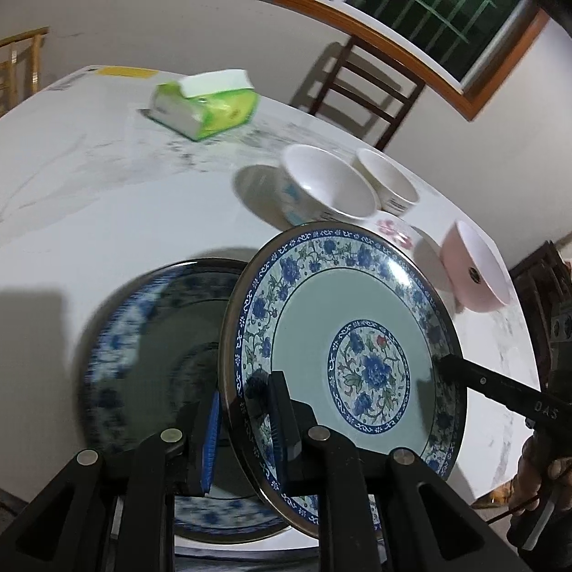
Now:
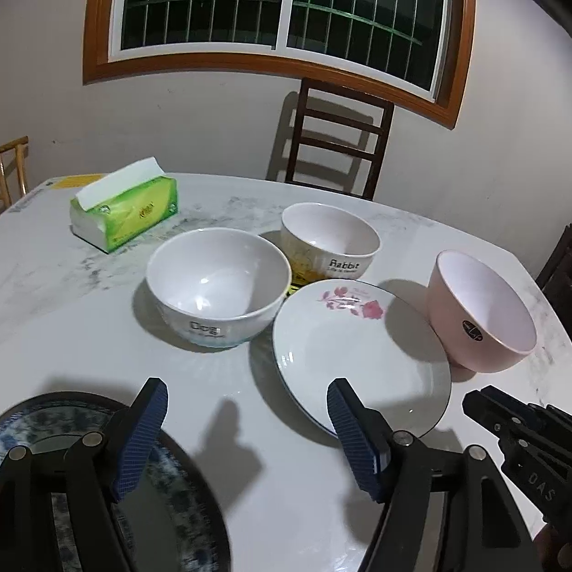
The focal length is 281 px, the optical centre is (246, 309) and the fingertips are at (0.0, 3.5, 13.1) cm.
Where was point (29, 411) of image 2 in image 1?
[177, 275]
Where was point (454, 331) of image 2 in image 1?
[461, 272]
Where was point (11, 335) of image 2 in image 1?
[99, 201]
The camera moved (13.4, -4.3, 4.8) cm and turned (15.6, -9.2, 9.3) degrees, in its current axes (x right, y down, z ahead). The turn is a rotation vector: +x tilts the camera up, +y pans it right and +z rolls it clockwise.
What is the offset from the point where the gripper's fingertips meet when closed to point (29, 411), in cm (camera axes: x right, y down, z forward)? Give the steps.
Same point in image 1: (177, 275)
Lens distortion: too large to triangulate
Depth by eye ≈ 14.7 cm
Right of the camera ≈ -15.7 cm
Down from the camera ≈ 7.4 cm
Offset = (right, down, depth) - fingertips = (-15.7, 7.4, 14.7) - (0.0, 3.5, 13.1) = (-15.7, 3.9, 1.6) cm
Between the fingers? no
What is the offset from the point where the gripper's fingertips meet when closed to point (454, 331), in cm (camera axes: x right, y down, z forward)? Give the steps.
Same point in image 1: (461, 272)
Lens distortion: too large to triangulate
Depth by eye ≈ 20.4 cm
Right of the camera ≈ 18.8 cm
Down from the camera ≈ 2.0 cm
Offset = (right, down, depth) - fingertips = (18.8, 2.0, 20.4) - (0.0, 3.5, 13.1) = (18.8, -1.5, 7.3) cm
Between the fingers? no
